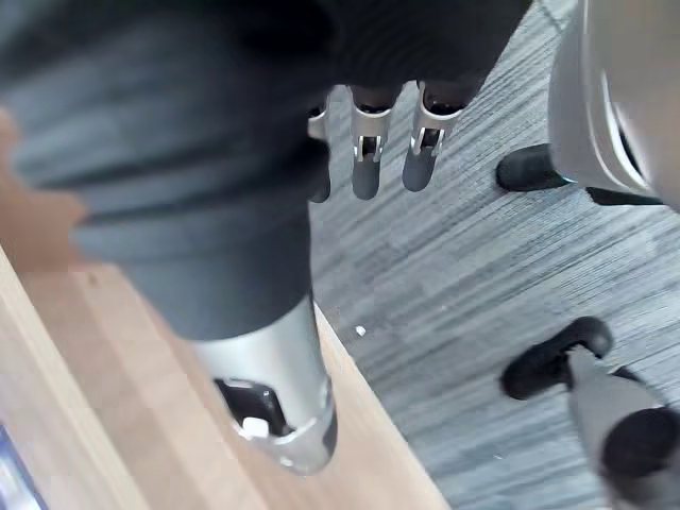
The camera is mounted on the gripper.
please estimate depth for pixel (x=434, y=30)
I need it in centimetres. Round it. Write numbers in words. six centimetres
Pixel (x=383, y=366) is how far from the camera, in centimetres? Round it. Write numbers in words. sixty-five centimetres
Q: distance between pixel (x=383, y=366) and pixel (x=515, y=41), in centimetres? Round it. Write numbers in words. sixty centimetres
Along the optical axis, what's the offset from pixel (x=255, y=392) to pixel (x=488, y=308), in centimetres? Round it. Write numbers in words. forty-nine centimetres
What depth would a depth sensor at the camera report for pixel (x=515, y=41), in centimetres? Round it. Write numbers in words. fifty centimetres
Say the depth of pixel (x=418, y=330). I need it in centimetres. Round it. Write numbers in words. sixty-one centimetres
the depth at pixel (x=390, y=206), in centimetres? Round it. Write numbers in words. sixty centimetres
